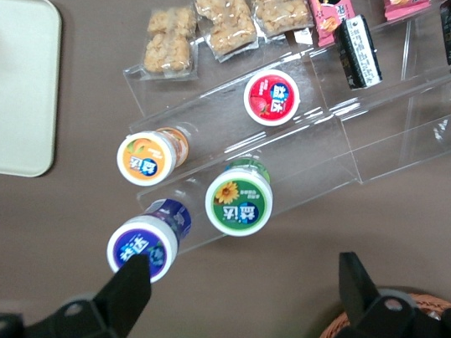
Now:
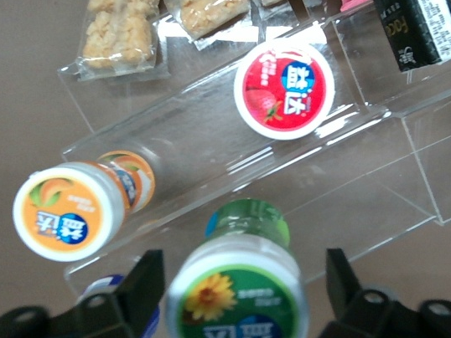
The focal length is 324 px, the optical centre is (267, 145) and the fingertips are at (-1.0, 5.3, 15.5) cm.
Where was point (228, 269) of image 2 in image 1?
[236, 180]
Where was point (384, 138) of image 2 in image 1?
[329, 129]
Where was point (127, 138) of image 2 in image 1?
[172, 120]
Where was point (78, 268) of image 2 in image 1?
[148, 192]
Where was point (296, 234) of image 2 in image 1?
[274, 184]
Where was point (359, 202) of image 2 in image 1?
[312, 166]
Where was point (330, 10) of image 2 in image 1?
[314, 40]
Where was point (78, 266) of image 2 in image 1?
[148, 190]
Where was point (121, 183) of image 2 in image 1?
[174, 145]
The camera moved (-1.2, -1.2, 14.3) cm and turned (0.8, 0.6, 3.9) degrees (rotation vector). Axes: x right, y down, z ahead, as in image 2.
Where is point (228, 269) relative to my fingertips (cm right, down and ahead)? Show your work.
In image 1: (236, 180)
Lens distortion: small
Without the rotation = (236, 180) rotated by (-0.8, -0.6, -3.9) degrees = (235, 187)
Disparity in y = 187 - 269 = -82 px
Pixels from centre = 187 - 145 = 42 px
Depth = (focal length * move down - pixels from centre * move ahead) / disparity = (324 * (-1.2) - 42 * 14.3) / (-82) = (-388.8 - 600.6) / (-82) = -989.4 / (-82) = 12.1 cm
Right of the camera = (x - centre x) * depth / focal length = (228 - 267) * 12.1 / 324 = -1.5 cm
Down from the camera = (y - centre y) * depth / focal length = (269 - 145) * 12.1 / 324 = 4.6 cm
Offset = (right, down, depth) - fingertips = (-1.5, 4.6, 12.1) - (-1.0, 5.3, 15.5) = (-0.5, -0.7, -3.4) cm
Between the fingers? maybe
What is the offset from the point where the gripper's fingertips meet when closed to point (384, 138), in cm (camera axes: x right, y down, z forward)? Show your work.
In image 1: (329, 129)
Lens distortion: small
Without the rotation = (329, 129) rotated by (-0.8, -0.6, -3.9) degrees = (324, 130)
Disparity in x = 324 - 384 = -60 px
Pixels from centre = 324 - 267 = 57 px
Depth = (focal length * move right - pixels from centre * move ahead) / disparity = (324 * (-1.2) - 57 * 14.3) / (-60) = (-388.8 - 815.1) / (-60) = -1203.9 / (-60) = 20.1 cm
Right of the camera = (x - centre x) * depth / focal length = (384 - 267) * 20.1 / 324 = 7.3 cm
Down from the camera = (y - centre y) * depth / focal length = (138 - 145) * 20.1 / 324 = -0.4 cm
Offset = (right, down, depth) - fingertips = (7.3, -0.4, 20.1) - (-1.0, 5.3, 15.5) = (8.3, -5.7, 4.6) cm
Between the fingers? no
